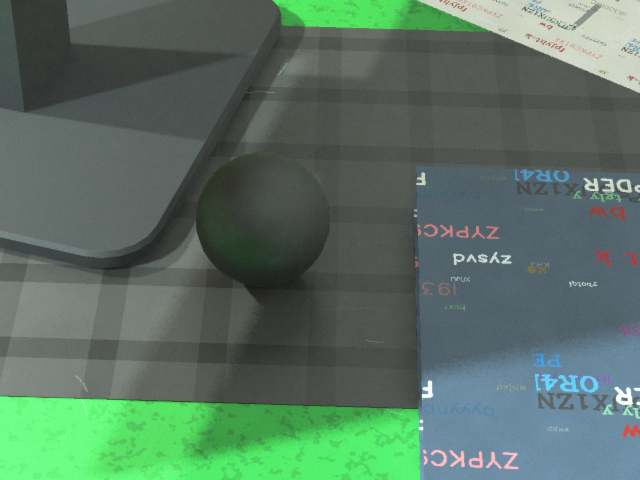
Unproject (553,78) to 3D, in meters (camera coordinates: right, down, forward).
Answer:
(0.117, -0.081, 0.811)

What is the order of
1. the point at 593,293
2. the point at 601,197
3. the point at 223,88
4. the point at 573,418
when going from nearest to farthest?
1. the point at 573,418
2. the point at 593,293
3. the point at 601,197
4. the point at 223,88

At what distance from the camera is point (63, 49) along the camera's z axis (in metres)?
0.793

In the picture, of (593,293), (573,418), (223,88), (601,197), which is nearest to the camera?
(573,418)

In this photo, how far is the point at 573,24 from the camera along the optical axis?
2.778 feet

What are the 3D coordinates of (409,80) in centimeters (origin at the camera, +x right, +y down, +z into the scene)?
(4.5, -8.0, 80.7)

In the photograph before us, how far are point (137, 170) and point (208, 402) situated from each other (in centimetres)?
13.8

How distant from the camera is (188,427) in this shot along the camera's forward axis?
632 millimetres

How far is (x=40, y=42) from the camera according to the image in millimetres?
764

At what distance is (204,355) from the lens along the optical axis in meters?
0.660

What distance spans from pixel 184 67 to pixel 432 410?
25.8 centimetres

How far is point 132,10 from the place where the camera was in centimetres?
83.0

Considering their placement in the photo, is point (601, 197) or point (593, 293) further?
point (601, 197)

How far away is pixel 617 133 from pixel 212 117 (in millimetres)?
195

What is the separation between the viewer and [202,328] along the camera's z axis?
672 mm

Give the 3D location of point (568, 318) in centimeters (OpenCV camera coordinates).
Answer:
(10.1, 3.2, 65.3)

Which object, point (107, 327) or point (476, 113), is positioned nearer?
point (107, 327)

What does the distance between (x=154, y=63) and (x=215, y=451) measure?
24.5 centimetres

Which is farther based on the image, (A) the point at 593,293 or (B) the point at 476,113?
(B) the point at 476,113

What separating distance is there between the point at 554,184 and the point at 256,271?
14.6 centimetres

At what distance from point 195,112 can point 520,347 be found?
21.4 centimetres

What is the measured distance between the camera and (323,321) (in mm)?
677

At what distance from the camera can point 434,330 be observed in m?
0.646
